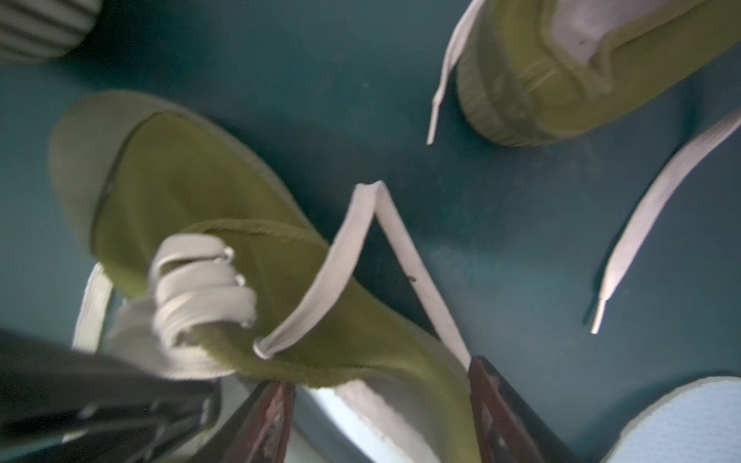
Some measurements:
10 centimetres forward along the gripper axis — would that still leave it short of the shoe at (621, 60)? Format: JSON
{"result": false}
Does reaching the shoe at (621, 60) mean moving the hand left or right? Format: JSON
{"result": "right"}
